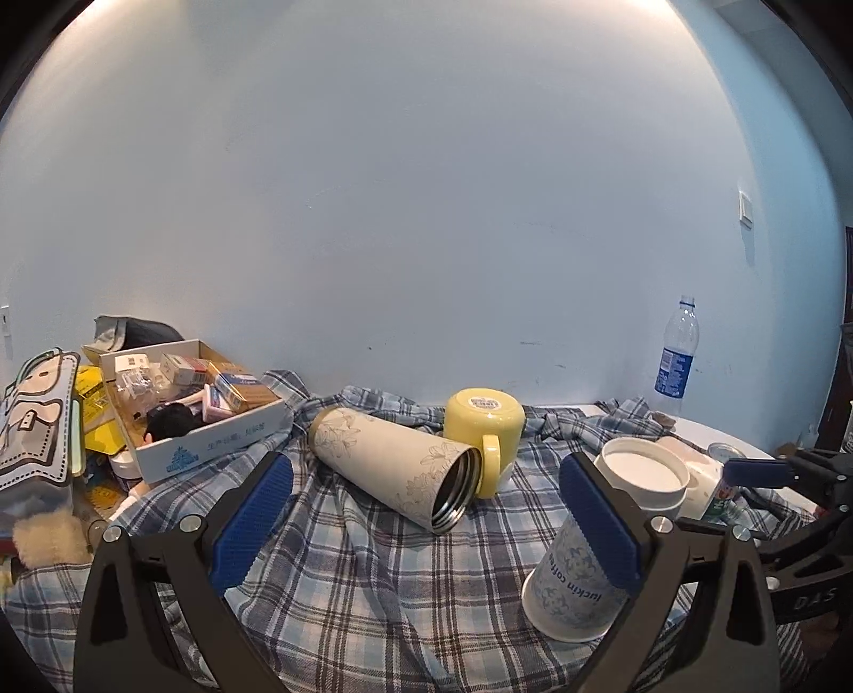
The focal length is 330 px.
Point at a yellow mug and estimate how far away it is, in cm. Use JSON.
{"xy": [487, 419], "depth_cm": 31.1}
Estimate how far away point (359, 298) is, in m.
0.471
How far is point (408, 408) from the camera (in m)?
0.470
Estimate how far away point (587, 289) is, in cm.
52.0
